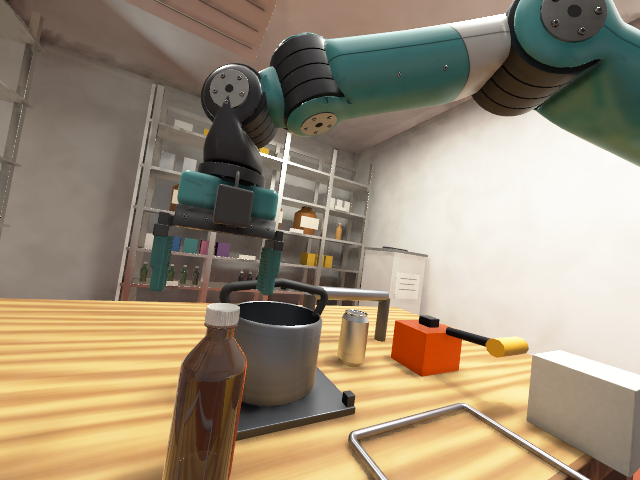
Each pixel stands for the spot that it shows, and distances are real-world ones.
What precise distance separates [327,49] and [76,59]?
14.105 ft

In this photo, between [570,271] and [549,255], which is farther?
[549,255]

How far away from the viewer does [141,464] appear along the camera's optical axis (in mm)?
266

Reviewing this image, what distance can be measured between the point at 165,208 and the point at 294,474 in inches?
145.80

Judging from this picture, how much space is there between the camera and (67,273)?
286.3 cm

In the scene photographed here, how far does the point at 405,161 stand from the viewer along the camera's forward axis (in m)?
3.484

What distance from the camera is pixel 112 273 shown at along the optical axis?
3054mm

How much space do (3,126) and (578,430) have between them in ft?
14.375

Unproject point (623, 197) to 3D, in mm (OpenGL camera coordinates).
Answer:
(2038, 285, -1659)

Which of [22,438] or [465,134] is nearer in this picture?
[22,438]

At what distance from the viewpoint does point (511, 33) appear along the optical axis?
8.94 inches

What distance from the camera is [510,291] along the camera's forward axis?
7.057 feet

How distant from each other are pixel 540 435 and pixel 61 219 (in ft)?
13.624

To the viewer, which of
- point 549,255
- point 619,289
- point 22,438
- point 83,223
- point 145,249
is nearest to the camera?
point 22,438

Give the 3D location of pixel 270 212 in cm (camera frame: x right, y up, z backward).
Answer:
(-5.3, 2.9, -26.4)

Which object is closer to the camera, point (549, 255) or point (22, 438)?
point (22, 438)

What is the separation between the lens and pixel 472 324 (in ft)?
7.833

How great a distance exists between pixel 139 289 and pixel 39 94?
95.11 inches

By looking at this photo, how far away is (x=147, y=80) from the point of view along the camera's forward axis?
3.176 meters

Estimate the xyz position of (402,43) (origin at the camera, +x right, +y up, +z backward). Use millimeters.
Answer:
(77, 184, -232)

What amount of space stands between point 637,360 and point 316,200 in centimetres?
345.5

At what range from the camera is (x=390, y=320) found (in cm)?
106.9

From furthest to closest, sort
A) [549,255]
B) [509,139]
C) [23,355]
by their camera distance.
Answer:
[509,139]
[549,255]
[23,355]
